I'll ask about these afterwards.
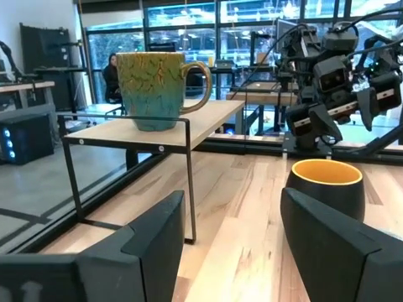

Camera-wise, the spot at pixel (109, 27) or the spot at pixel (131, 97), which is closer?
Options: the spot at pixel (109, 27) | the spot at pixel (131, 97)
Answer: the spot at pixel (131, 97)
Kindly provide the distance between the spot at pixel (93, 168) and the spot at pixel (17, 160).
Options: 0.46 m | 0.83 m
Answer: 0.83 m
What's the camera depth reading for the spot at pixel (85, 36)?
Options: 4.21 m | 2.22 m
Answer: 4.21 m
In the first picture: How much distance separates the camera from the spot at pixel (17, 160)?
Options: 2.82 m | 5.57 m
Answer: 2.82 m
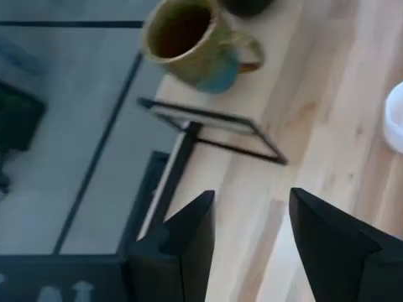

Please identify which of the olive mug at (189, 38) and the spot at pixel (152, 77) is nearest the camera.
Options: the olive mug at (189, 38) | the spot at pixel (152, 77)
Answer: the olive mug at (189, 38)
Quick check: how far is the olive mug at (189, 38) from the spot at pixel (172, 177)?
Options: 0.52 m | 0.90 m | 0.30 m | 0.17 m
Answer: 0.30 m
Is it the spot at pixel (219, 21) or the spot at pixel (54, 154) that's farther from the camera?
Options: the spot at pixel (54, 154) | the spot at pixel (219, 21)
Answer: the spot at pixel (54, 154)
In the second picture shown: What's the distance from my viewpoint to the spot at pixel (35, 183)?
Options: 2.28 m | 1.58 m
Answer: 2.28 m
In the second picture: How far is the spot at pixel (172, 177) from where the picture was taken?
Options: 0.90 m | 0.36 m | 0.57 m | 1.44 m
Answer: 0.57 m
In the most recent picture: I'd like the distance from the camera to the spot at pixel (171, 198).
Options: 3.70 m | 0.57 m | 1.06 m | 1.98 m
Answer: 0.57 m
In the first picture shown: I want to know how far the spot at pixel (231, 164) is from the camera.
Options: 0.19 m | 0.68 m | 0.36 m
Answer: 0.68 m
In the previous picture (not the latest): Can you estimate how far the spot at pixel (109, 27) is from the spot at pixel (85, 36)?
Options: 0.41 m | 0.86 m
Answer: 0.41 m
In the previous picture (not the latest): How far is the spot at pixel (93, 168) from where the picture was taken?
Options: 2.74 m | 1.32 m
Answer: 2.74 m
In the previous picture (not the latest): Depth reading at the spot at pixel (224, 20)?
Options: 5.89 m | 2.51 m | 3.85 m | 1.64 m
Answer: 3.85 m
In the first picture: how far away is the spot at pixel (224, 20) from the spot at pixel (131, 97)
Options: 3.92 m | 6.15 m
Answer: 3.92 m
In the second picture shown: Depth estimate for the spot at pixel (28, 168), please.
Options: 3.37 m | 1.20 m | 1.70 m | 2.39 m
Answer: 2.39 m
